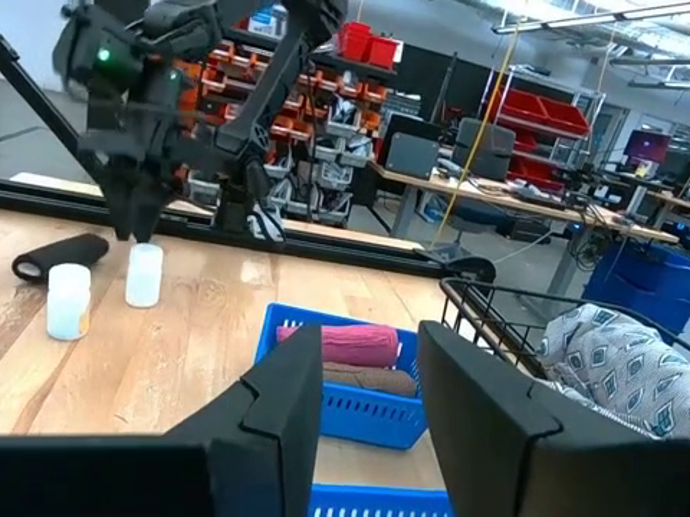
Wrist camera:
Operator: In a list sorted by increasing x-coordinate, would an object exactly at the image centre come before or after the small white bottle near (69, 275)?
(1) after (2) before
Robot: 1
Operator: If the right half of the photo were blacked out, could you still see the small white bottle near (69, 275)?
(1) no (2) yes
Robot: 2
